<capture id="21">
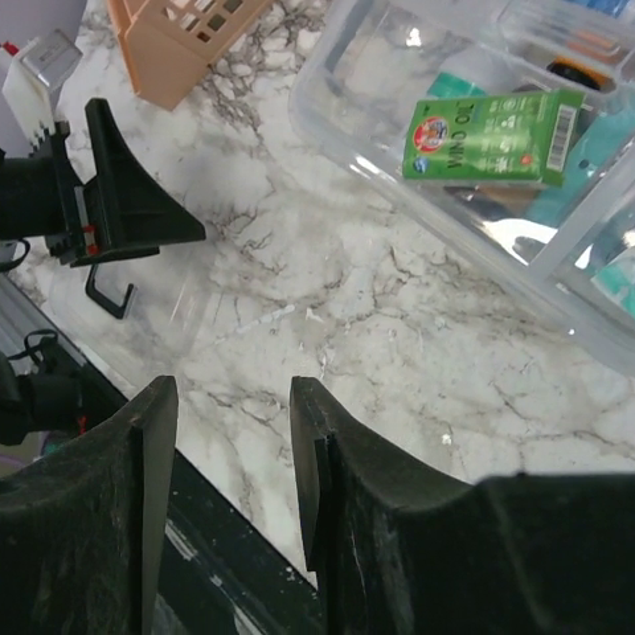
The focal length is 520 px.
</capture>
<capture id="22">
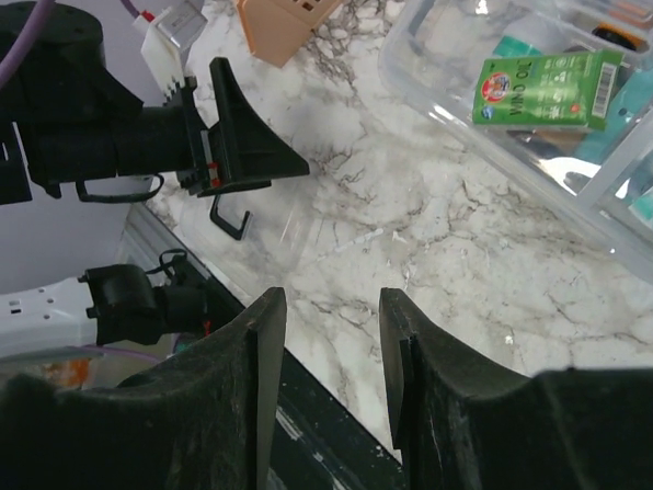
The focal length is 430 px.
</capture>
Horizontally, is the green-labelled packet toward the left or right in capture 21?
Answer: right
